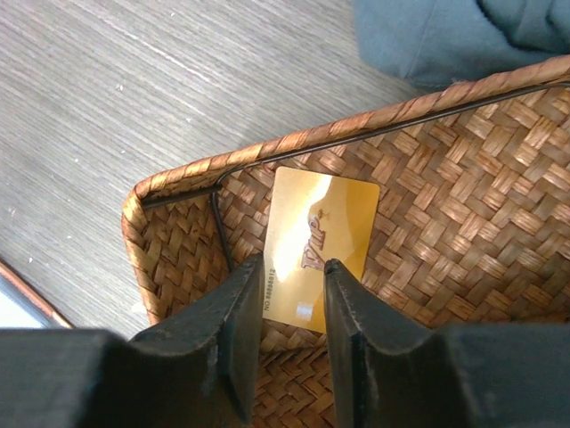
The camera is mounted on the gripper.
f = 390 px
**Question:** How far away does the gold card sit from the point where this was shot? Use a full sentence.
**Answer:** Looking through the camera, the gold card is about 205 millimeters away.

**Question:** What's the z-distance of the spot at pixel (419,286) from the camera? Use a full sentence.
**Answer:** Measured from the camera, the spot at pixel (419,286) is 196 millimeters away.

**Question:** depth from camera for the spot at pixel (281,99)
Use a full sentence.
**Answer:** Measured from the camera, the spot at pixel (281,99) is 200 millimeters away.

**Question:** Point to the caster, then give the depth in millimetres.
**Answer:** This image doesn't seem to have a caster in it.

